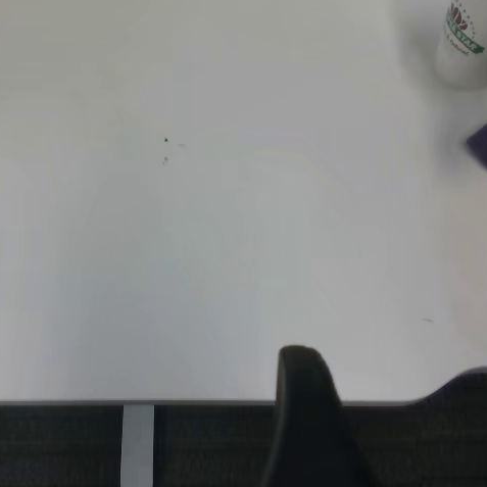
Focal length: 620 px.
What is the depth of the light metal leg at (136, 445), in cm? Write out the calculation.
Real size ~ 6.2 cm
Edges: (122, 445), (152, 446)
Size in pixels = sqrt((152 - 122)**2 + (446 - 445)**2) = 30 px
Depth = focal length * real size / size in pixels = 620 * 6.2 / 30 = 128.1 cm
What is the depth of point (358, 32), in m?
0.625
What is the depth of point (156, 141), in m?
0.583
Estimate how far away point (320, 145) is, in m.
0.572
